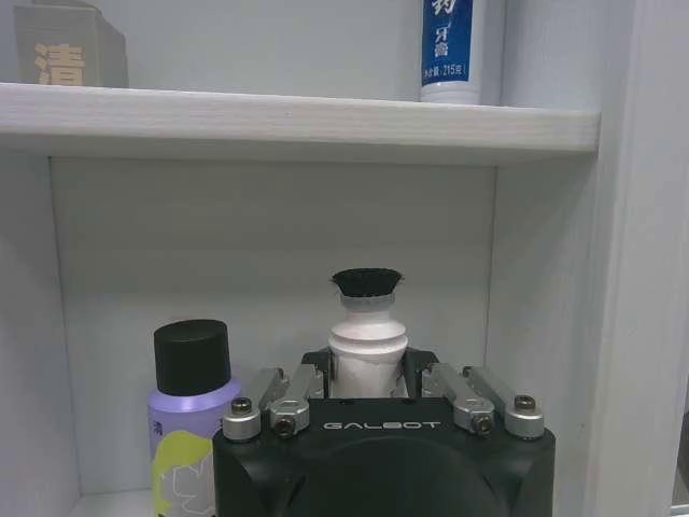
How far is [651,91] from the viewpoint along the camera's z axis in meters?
0.156

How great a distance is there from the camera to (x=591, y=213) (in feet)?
0.591

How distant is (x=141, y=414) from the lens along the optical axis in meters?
0.254

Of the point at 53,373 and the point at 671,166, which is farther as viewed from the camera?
the point at 53,373

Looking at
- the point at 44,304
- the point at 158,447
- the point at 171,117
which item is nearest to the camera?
the point at 171,117

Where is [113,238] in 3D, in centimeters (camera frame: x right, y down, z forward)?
(-13.0, -1.4, 23.3)

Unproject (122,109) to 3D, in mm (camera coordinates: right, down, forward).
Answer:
(-81, -55, 150)

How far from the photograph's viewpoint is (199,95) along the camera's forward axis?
155 millimetres

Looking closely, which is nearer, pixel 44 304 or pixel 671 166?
pixel 671 166

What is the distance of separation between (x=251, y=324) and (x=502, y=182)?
177mm

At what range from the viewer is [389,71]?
0.764ft

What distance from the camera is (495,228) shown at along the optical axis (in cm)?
26.9

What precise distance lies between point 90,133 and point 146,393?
16.5 cm

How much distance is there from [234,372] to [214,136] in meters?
0.154

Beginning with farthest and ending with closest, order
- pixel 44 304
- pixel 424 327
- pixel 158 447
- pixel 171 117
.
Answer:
pixel 424 327
pixel 44 304
pixel 158 447
pixel 171 117

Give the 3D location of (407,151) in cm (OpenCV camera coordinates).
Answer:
(2.7, -5.1, 19.0)

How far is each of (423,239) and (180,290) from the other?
0.491ft

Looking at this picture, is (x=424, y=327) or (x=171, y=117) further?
(x=424, y=327)

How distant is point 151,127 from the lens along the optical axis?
0.501 ft

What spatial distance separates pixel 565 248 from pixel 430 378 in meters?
0.089

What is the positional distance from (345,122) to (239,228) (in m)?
0.106

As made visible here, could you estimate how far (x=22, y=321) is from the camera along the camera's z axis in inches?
7.87

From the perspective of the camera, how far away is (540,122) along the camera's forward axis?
6.98 inches
